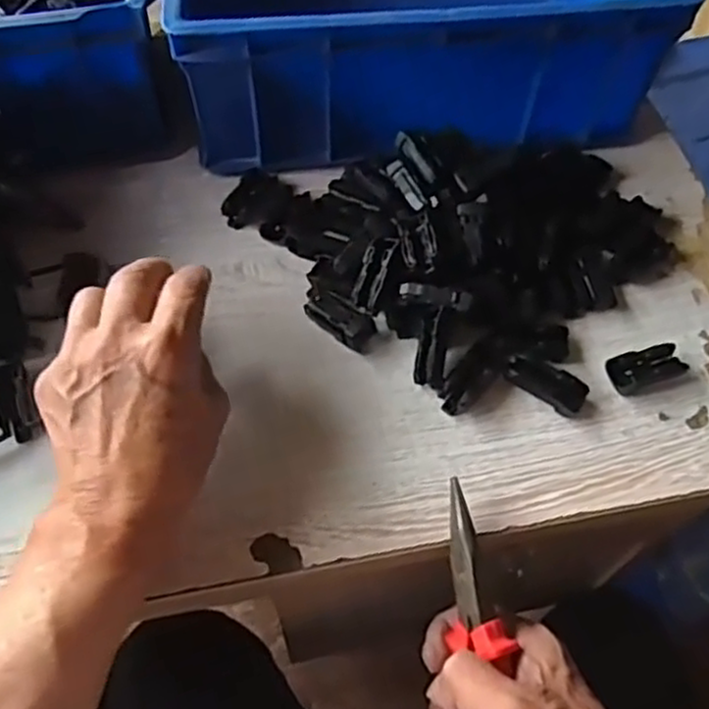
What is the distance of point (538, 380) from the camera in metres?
0.43

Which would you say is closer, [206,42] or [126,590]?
[126,590]

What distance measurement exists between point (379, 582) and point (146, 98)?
37.7cm

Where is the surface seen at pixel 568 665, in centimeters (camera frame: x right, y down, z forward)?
(10.3, 14.8, 37.0)

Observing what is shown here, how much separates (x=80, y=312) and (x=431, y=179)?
0.23 metres

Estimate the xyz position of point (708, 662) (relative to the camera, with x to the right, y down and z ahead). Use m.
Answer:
(0.517, 0.446, 1.125)

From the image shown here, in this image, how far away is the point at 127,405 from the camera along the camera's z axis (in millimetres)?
348

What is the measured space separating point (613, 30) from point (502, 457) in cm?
28.0

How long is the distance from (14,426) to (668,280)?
0.41 meters

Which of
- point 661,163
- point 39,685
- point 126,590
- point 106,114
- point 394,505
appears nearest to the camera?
point 39,685

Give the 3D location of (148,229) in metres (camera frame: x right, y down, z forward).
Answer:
(-0.138, -0.084, 0.491)

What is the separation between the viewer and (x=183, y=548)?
1.246ft

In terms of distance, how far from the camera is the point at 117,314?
0.36m

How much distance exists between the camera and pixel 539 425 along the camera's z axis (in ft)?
1.42

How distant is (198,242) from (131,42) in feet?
0.43

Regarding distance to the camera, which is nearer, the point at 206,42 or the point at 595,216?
the point at 206,42

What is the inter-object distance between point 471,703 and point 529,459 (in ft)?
0.43

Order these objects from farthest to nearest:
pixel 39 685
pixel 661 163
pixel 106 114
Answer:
pixel 661 163 → pixel 106 114 → pixel 39 685

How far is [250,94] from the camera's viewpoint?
0.47 metres

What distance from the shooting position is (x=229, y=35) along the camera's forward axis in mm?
424

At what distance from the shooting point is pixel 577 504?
410 millimetres

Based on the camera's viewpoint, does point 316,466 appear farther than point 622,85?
No

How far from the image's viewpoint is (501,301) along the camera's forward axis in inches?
17.48
